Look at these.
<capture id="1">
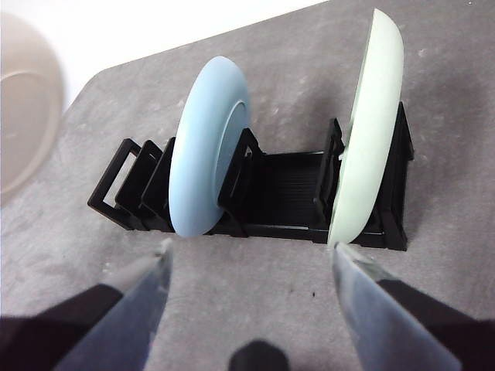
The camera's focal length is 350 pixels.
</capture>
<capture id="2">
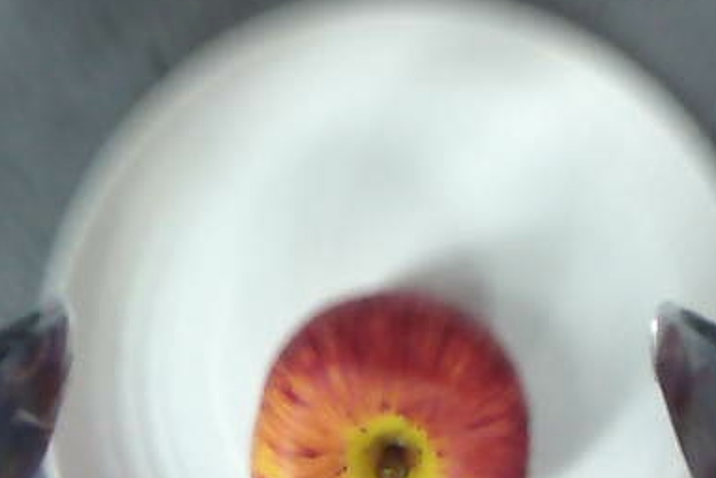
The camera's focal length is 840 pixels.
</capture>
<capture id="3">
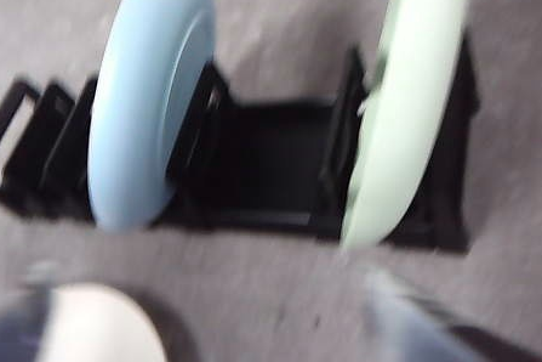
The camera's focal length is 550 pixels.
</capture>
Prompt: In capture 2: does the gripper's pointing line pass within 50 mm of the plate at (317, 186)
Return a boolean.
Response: True

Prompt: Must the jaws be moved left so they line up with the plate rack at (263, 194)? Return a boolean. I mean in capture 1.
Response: False

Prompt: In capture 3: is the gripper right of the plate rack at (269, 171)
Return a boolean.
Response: False

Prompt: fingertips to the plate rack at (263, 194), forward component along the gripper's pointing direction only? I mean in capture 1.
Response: Approximately 293 mm

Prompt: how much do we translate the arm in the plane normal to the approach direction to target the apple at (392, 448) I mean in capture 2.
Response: 5 mm right; 53 mm down

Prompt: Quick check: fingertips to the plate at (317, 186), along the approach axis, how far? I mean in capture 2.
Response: Approximately 117 mm

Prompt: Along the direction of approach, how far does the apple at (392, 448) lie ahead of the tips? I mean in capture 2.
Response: Approximately 36 mm

